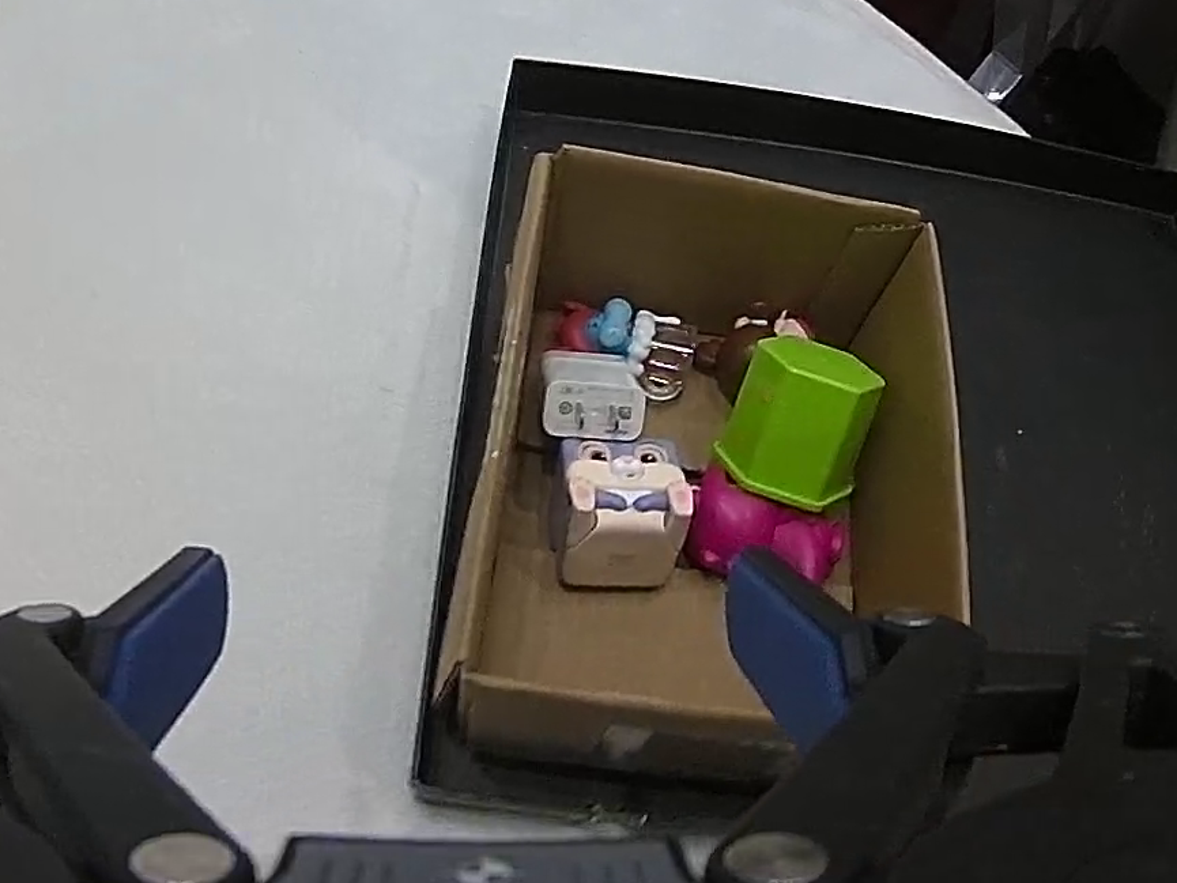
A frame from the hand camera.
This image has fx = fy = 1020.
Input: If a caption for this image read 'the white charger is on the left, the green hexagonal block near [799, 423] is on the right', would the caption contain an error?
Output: no
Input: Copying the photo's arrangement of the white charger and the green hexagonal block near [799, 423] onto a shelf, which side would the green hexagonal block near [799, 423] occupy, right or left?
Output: right
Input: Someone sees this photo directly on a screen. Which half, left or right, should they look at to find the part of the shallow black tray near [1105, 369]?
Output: right
